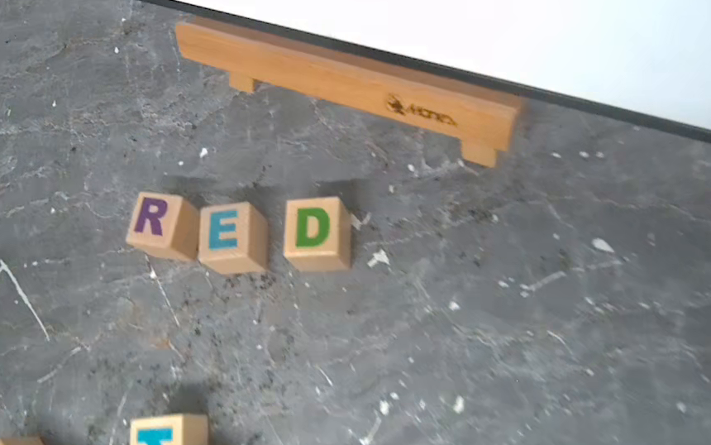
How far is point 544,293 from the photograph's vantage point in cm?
28.1

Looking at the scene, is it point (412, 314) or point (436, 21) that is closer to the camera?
point (436, 21)

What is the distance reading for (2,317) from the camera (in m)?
0.348

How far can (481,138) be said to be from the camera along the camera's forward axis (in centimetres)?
25.9

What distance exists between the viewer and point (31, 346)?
33.7 cm

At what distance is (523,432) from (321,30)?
0.211 m

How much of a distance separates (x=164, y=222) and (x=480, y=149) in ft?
0.583

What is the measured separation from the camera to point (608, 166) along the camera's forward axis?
29.3 cm

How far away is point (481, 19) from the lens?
0.246 m

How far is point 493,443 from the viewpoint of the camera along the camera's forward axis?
265mm

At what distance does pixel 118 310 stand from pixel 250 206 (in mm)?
108

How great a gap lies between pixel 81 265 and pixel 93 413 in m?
0.087

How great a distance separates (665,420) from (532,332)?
0.065 meters

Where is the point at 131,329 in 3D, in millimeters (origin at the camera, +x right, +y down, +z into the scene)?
(-134, 59, 325)

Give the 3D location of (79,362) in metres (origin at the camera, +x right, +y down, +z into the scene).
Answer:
(-0.166, 0.078, 0.326)

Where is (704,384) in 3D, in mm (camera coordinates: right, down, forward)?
(156, 68, 255)

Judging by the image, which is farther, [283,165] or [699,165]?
[283,165]

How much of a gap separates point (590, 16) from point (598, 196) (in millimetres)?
95

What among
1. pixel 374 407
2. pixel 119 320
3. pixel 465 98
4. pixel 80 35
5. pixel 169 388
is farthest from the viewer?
pixel 80 35

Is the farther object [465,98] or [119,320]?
[119,320]

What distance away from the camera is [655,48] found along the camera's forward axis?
0.224 metres

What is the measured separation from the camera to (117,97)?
1.252ft

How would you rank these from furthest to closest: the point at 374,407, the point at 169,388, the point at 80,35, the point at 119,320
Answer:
1. the point at 80,35
2. the point at 119,320
3. the point at 169,388
4. the point at 374,407
